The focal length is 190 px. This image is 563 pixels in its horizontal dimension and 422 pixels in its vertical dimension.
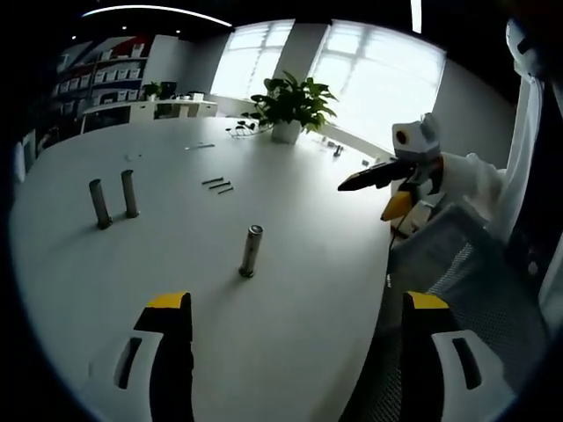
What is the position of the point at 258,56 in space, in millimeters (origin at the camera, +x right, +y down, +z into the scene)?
(-652, -2961, 2496)

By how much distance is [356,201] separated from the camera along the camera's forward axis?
0.491m

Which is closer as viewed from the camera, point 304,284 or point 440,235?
point 304,284

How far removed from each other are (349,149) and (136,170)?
1.597 meters

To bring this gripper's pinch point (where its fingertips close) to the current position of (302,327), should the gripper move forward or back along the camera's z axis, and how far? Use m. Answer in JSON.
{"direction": "forward", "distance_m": 0.044}

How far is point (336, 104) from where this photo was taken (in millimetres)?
2209

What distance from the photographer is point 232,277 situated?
18.6 centimetres

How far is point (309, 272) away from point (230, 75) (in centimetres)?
419.2

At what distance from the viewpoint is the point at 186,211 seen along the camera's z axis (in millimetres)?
245

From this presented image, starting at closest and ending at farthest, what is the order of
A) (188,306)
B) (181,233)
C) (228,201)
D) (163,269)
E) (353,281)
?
(188,306) → (163,269) → (181,233) → (353,281) → (228,201)

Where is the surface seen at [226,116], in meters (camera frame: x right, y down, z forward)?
(-1.334, -1.979, 3.191)

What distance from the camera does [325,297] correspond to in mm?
200

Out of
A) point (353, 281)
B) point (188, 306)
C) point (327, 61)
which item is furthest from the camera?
point (327, 61)

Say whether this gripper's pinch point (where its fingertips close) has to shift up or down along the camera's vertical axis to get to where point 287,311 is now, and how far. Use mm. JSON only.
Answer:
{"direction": "down", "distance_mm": 39}

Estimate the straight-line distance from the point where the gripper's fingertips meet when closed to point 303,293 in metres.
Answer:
0.088

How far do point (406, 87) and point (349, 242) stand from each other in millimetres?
2566

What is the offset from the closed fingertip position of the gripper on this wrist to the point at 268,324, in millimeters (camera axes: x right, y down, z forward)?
(-26, 45, 37)

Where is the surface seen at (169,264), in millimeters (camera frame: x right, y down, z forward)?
(-135, 53, 166)

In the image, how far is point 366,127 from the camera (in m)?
2.138

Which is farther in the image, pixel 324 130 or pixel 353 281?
pixel 324 130

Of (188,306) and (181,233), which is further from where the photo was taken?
(181,233)

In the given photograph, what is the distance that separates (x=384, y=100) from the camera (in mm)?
1876

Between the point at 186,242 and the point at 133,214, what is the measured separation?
0.100 m

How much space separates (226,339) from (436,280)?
0.968 ft

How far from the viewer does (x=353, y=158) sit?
117.2 cm

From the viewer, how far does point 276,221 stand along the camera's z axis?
11.78 inches

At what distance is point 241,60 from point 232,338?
13.803ft
